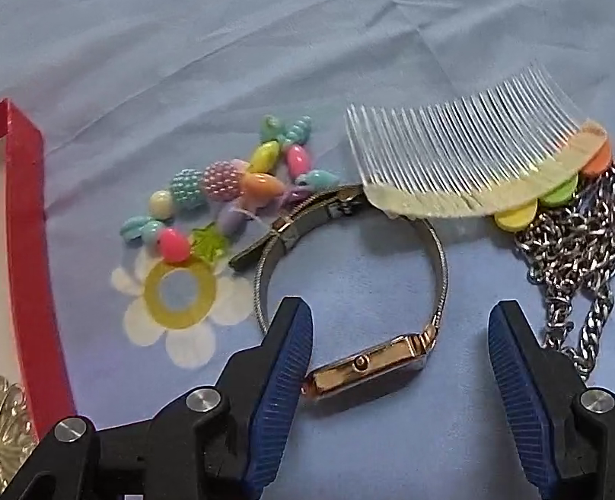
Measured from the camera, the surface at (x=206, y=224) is 0.152 m away.
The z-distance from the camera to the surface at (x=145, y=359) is 0.144 m.
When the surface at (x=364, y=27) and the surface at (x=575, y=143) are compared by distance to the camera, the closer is the surface at (x=575, y=143).
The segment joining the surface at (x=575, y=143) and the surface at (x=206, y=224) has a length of 0.125 m.
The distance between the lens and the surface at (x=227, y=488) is 0.073 m.
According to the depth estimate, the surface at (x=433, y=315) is 0.131 m from the camera.
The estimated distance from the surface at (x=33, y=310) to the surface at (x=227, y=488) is 0.104 m.
